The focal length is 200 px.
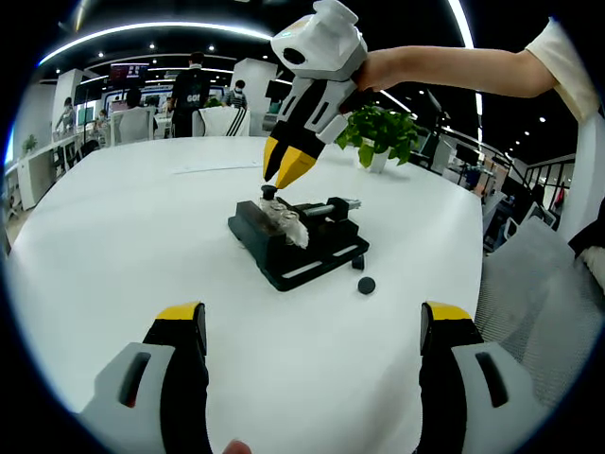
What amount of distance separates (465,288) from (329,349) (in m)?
0.237

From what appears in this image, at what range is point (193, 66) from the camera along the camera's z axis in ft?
4.554

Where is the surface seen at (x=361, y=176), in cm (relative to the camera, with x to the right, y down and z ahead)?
(17.8, -15.0, 66.5)

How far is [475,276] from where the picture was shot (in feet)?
0.831

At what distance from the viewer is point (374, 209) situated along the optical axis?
41.5 cm

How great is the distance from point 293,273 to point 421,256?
0.209 m

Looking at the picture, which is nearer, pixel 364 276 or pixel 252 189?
pixel 364 276

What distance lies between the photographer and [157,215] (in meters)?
0.233

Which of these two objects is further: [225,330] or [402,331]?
[402,331]

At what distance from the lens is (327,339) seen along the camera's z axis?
0.465ft

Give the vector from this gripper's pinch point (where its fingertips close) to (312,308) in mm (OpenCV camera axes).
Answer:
(-1, 21, 52)

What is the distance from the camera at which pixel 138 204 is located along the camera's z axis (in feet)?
0.796

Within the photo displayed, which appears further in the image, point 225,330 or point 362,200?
point 362,200

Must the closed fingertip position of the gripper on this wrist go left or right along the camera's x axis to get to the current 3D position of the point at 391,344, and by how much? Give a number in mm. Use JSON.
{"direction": "right", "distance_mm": 69}

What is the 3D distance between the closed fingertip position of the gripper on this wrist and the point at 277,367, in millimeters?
53

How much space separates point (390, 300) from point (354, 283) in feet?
0.151

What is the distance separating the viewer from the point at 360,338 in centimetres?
14.6

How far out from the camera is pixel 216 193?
0.334m

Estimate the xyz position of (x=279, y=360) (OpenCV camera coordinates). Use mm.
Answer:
(-22, 102, 117)

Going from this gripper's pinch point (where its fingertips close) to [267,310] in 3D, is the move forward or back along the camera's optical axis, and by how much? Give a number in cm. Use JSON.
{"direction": "forward", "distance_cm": 4.1}

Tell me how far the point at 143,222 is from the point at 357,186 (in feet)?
1.649

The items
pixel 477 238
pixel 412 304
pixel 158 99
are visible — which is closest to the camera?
pixel 412 304

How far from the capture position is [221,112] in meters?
0.933

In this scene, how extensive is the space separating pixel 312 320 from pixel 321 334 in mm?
16

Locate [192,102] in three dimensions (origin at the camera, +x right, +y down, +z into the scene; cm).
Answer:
(-128.9, -128.4, 163.7)

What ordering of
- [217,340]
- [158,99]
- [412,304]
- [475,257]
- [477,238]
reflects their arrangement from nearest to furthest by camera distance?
1. [217,340]
2. [412,304]
3. [475,257]
4. [477,238]
5. [158,99]

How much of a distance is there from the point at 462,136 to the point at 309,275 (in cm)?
632.8
